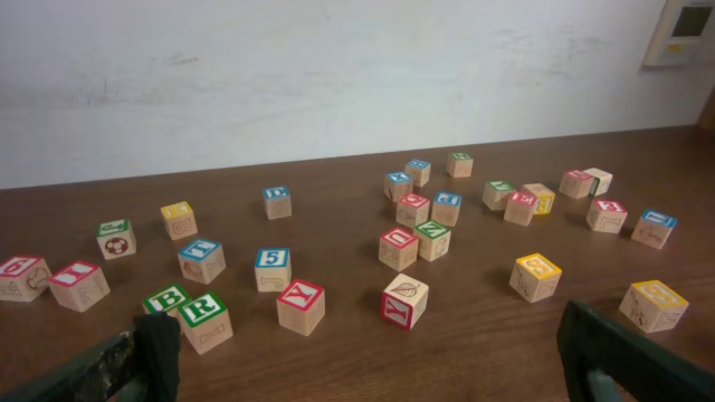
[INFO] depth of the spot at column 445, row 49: 613 mm
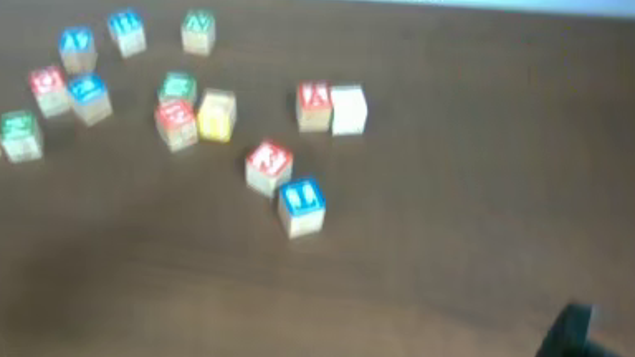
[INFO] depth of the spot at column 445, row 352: 407 mm
